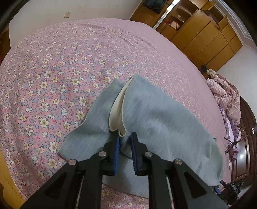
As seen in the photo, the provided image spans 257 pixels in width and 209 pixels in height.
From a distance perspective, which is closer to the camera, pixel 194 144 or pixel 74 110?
pixel 74 110

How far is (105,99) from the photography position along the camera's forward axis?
0.129 meters

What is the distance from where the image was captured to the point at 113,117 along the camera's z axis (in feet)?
0.392

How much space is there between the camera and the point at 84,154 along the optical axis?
90 millimetres

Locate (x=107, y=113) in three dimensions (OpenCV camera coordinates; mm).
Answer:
(-20, 5, 120)

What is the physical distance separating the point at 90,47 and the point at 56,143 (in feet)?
0.631

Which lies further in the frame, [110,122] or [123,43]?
[123,43]

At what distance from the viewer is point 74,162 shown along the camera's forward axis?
0.061 metres

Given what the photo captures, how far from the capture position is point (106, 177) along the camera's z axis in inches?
3.50

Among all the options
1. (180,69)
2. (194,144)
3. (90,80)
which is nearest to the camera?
(90,80)

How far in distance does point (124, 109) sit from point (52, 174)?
0.121 meters

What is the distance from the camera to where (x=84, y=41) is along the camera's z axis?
0.173m

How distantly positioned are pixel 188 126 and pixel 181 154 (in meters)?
0.069

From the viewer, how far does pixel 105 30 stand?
250mm

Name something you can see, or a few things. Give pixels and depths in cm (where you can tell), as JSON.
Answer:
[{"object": "bed", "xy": [64, 64], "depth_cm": 12.5}, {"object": "pants", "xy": [154, 112], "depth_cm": 15.4}, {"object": "wooden wardrobe", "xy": [201, 32]}]

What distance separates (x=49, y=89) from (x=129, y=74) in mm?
142

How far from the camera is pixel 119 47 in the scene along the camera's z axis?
8.70 inches

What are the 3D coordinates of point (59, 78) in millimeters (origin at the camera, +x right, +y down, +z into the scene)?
(-92, -45, 112)
